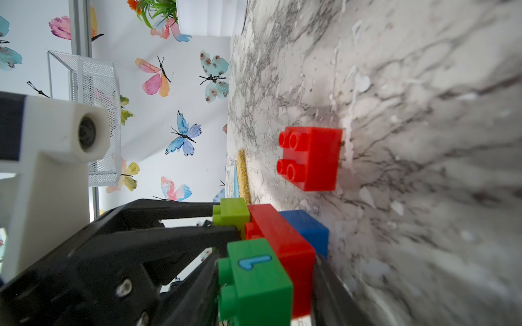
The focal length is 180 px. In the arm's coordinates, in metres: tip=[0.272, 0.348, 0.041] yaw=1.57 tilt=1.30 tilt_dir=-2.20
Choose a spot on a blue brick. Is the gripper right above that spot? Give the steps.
Blue brick: pixel (306, 228)
Spot straight below the gripper: (263, 266)
Error right in the image ≈ 0.000 m
Error up in the image ≈ 0.016 m
Image right, in the arm's axes = (cos(yaw), sin(yaw)) = (cos(1.57), sin(1.57)) = (0.001, 1.000)
Image up, in the arm's axes = (-sin(yaw), cos(yaw)) = (-1.000, 0.001)
Move = error right × image right + error up × image up = 0.000 × (0.001, 1.000) + 0.016 × (-1.000, 0.001) = (-0.016, 0.000) m
Goal = tip + move = (0.272, 0.348) + (-0.016, 0.000) = (0.256, 0.348) m
Length of the move = √((-0.016)² + 0.000²) = 0.016 m
Lined up (within 0.02 m)? 0.016 < 0.02, so yes
